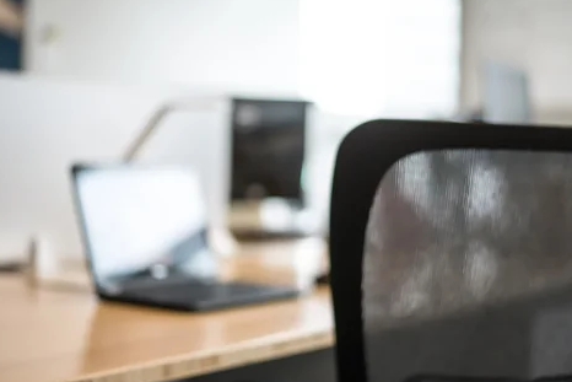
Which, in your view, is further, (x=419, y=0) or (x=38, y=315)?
(x=419, y=0)

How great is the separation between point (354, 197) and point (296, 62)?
430 cm

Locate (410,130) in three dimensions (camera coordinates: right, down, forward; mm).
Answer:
(130, -63, 1004)

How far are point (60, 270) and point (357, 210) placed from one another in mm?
1148

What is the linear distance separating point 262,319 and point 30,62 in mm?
3042

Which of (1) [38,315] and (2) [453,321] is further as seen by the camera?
(1) [38,315]

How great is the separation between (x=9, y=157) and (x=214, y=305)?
721 mm

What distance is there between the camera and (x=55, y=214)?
2.17 meters

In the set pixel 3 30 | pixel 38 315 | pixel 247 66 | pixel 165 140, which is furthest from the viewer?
pixel 247 66

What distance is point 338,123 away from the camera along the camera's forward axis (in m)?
2.94

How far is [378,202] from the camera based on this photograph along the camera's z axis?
3.38 feet

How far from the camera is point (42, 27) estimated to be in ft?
14.0

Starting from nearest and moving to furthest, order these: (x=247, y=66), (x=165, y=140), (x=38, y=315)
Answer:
(x=38, y=315) → (x=165, y=140) → (x=247, y=66)

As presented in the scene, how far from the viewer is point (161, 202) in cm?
199

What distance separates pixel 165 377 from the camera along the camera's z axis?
1216 mm

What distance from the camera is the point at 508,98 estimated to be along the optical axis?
2860 millimetres

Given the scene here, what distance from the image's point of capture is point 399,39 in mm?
4941

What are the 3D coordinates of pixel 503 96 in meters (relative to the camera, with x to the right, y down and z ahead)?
(0.64, -0.28, 2.82)

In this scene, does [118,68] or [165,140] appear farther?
[118,68]

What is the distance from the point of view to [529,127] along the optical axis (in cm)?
102

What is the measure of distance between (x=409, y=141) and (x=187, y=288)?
2.86ft

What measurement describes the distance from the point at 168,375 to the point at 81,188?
0.65 meters

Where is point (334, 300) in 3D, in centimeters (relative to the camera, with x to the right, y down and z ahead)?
(5, 12, 106)
